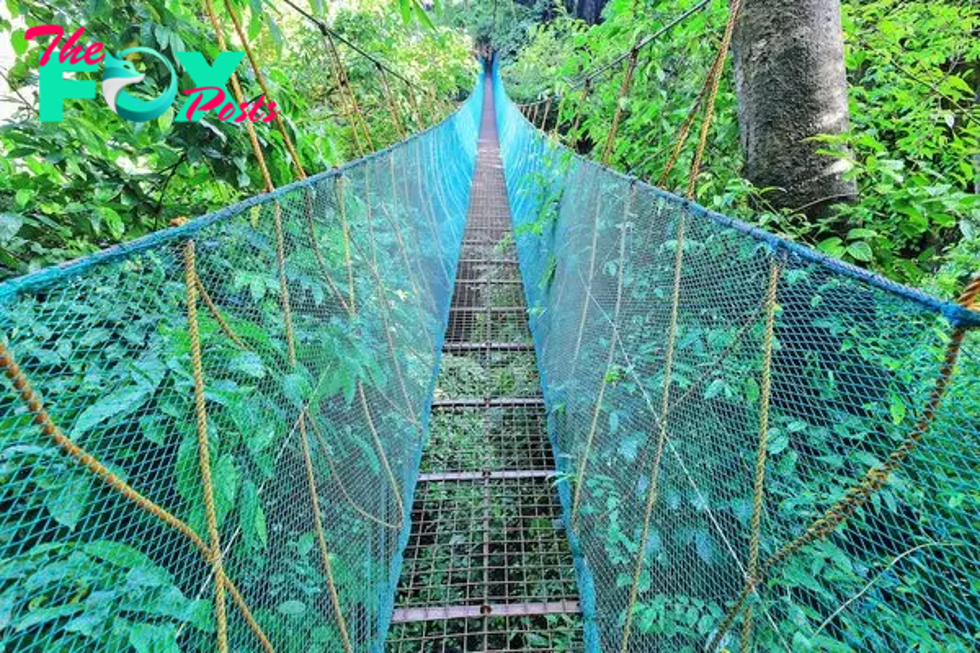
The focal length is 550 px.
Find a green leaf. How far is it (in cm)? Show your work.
Pixel: (110, 408)
Opposite edges: (72, 430), (147, 390)
Apparent size = √((147 - 72)² + (430 - 390)²) = 85 px
Physical size ≈ 17.0 cm
Distance from the camera = focal length × physical size / apparent size = 550 × 17.0 / 85 = 110.0 cm
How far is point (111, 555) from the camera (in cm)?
106.3
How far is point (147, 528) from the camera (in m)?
1.12
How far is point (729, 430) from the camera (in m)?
1.55
